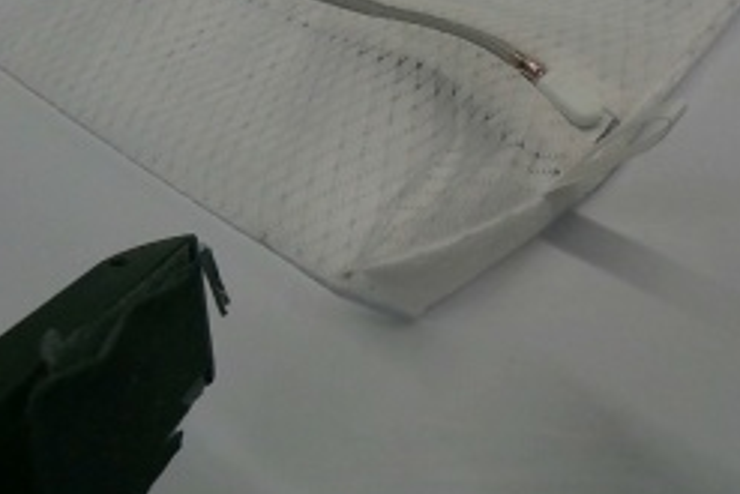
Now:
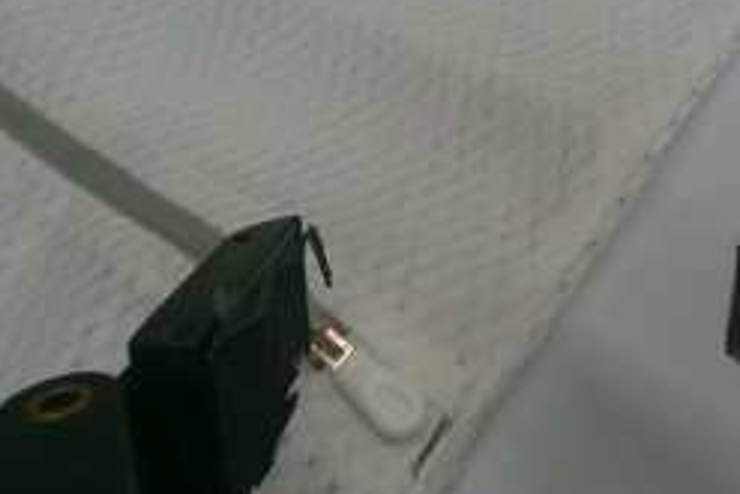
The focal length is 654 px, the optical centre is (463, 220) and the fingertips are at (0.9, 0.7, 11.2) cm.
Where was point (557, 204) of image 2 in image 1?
[684, 5]
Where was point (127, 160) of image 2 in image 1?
out of view
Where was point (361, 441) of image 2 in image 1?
[559, 120]
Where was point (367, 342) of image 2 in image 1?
[556, 71]
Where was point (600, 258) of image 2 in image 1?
[719, 37]
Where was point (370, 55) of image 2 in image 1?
out of view
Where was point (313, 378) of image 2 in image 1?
[519, 90]
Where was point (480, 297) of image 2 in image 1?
[633, 54]
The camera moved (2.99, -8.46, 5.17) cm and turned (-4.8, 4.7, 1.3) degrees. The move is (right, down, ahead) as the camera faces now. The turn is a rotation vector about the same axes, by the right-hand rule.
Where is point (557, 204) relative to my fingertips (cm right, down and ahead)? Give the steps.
Match in image 1: (684, 5)
Lens distortion: small
With the camera's turn undone = (684, 5) rotated by (4.8, -4.7, -1.3) degrees = (626, -56)
Shift in y = -56 - 204 = -260 px
Pixels from centre = -56 - 220 = -276 px
Depth = (focal length * move down - pixels from centre * move ahead) / shift = (654 * (-8.46) - (-276) * 5.17) / (-260) = (-5532.84 - (-1426.92)) / (-260) = -4105.92 / (-260) = 15.8 cm
Right of the camera = (x - centre x) * depth / focal length = (557 - 463) * 15.8 / 654 = 2.3 cm
Down from the camera = (y - centre y) * depth / focal length = (204 - 220) * 15.8 / 654 = -0.4 cm
Offset = (right, down, depth) - fingertips = (2.3, -0.4, 15.8) - (0.9, 0.7, 11.2) = (1.4, -1.1, 4.6) cm
Between the fingers? no
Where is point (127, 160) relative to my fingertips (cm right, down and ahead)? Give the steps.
Match in image 1: out of view, so can't triangulate
Depth by eye: about 16.8 cm
Right of the camera = (x - centre x) * depth / focal length = (127 - 463) * 16.8 / 654 = -8.6 cm
Down from the camera = (y - centre y) * depth / focal length = (160 - 220) * 16.8 / 654 = -1.5 cm
Offset = (right, down, depth) - fingertips = (-8.6, -1.5, 16.8) - (0.9, 0.7, 11.2) = (-9.5, -2.2, 5.6) cm
Between the fingers? no
